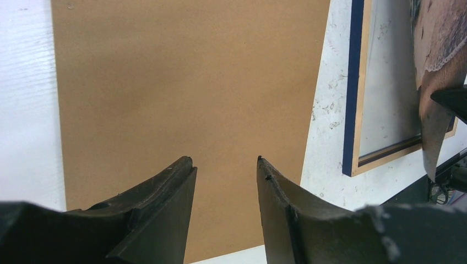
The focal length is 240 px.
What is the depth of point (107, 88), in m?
0.228
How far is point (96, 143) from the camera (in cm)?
23.5
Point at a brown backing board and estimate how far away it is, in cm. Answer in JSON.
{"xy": [187, 74], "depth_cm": 25.8}
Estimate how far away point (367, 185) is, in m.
0.465
